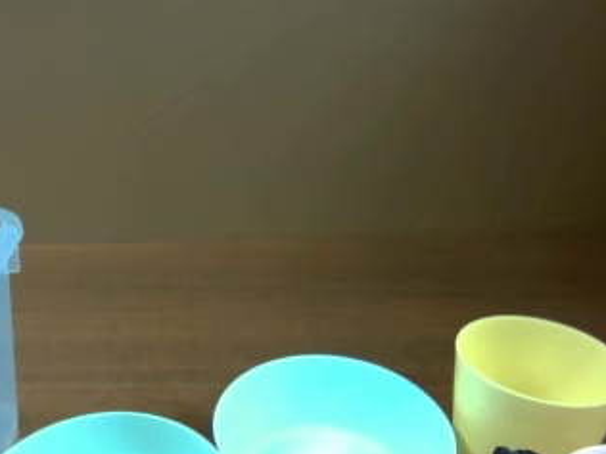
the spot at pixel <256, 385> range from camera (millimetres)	349
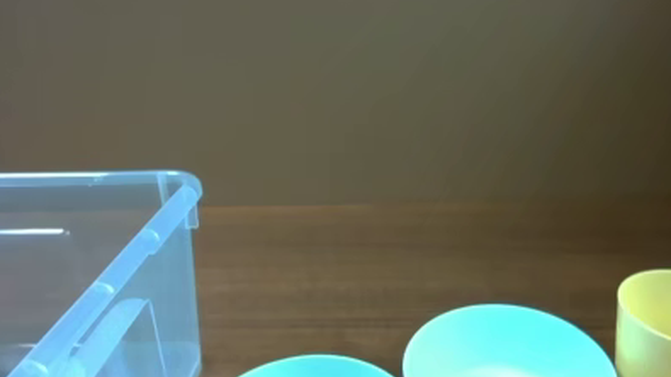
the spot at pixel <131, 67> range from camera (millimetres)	594
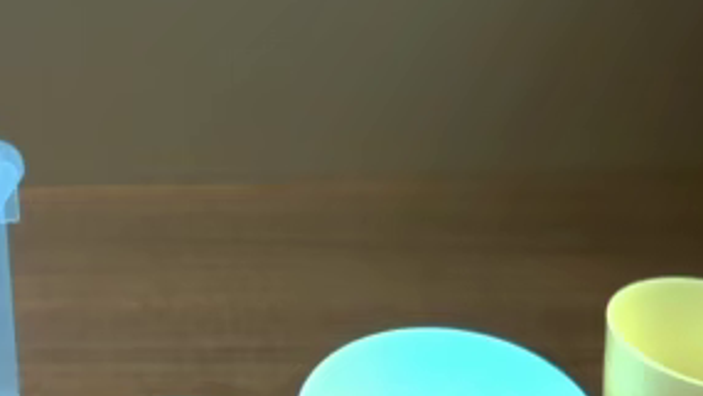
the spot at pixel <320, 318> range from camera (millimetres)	463
